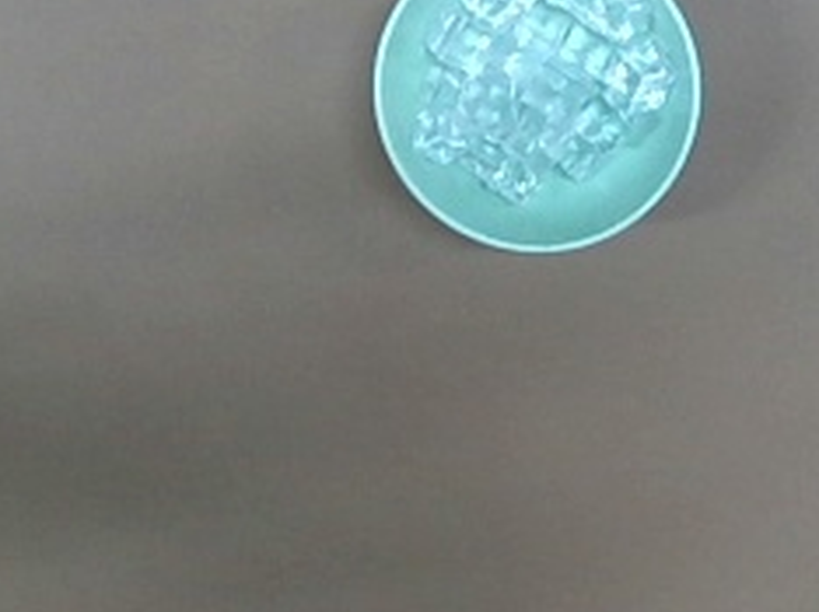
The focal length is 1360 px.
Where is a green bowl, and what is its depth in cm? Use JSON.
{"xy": [537, 92], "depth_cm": 57.6}
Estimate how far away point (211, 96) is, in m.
0.615
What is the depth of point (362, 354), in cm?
63.9
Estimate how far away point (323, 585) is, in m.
0.669
